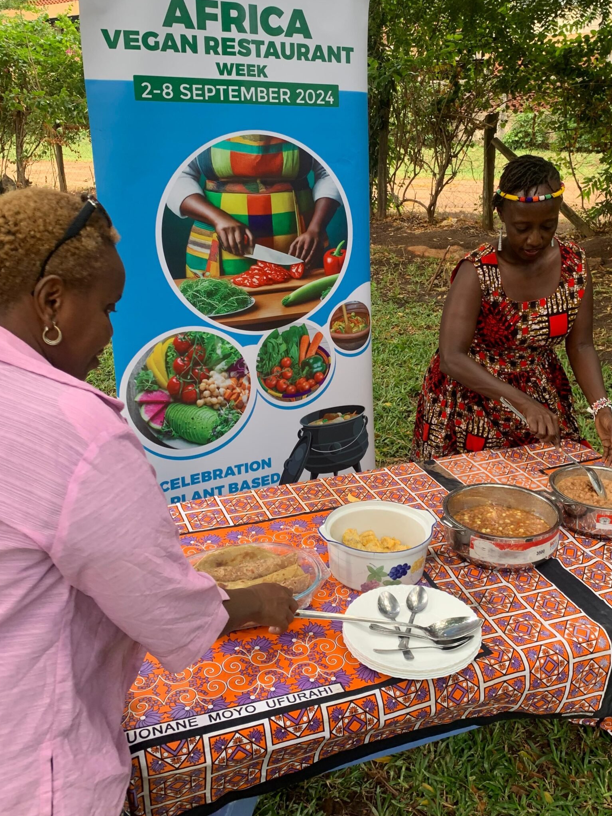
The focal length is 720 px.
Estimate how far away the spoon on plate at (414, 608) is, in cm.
151.0
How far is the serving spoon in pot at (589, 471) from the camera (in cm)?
200.8
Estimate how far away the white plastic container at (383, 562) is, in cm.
167.5
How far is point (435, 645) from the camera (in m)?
1.414
